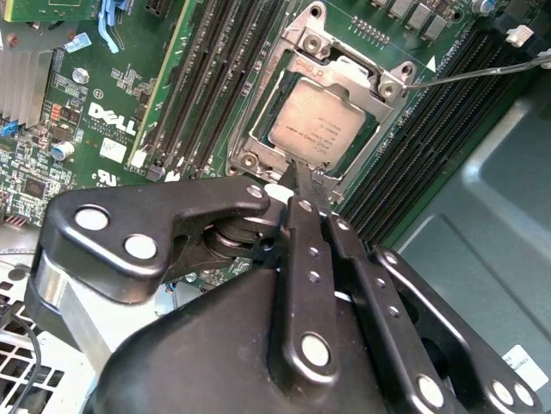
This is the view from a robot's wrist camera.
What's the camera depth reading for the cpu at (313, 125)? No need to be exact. 182 millimetres
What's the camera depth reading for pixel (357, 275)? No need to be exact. 96 millimetres
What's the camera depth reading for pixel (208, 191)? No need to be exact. 101 millimetres
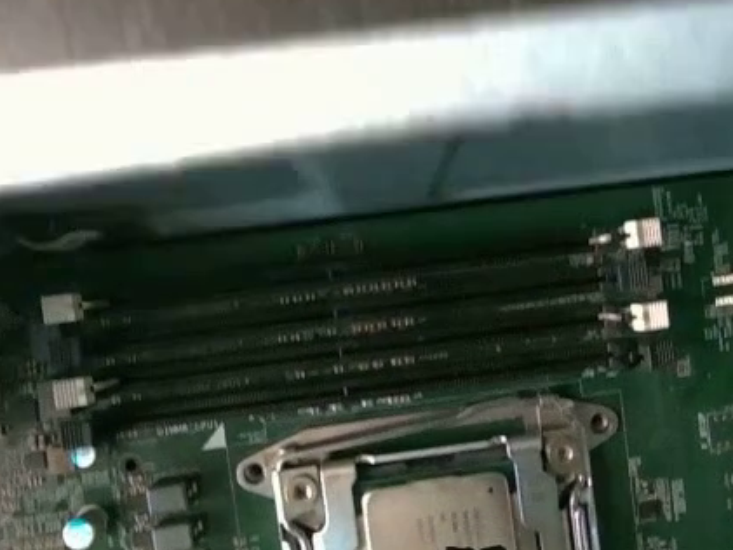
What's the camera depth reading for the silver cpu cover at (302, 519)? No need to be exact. 181 millimetres
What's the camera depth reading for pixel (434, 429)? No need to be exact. 182 millimetres
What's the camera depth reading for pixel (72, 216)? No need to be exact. 162 millimetres
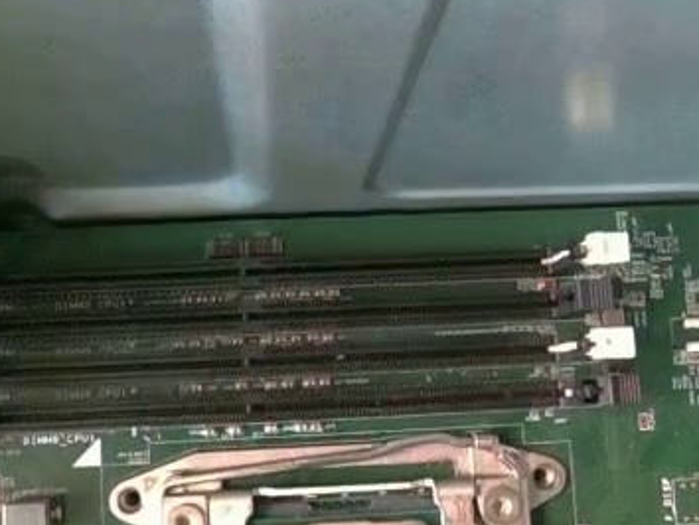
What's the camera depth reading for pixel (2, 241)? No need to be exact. 178 millimetres
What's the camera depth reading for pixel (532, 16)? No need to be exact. 102 millimetres
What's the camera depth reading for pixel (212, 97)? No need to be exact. 127 millimetres
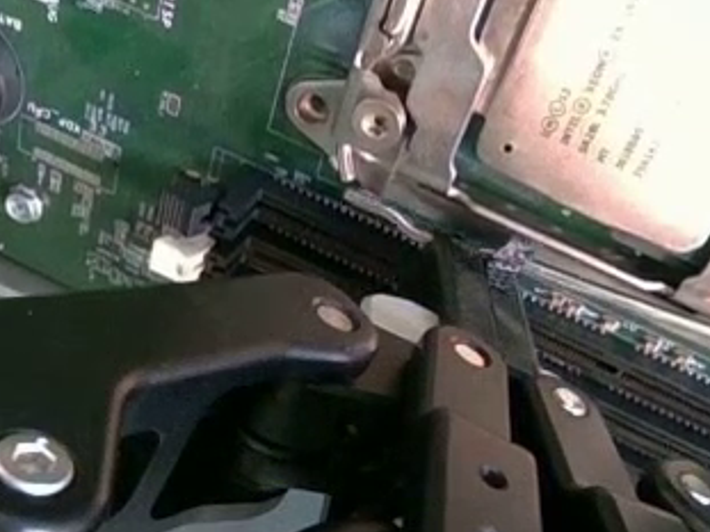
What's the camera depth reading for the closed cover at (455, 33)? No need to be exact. 135 millimetres
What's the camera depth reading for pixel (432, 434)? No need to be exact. 95 millimetres
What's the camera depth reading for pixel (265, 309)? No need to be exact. 108 millimetres
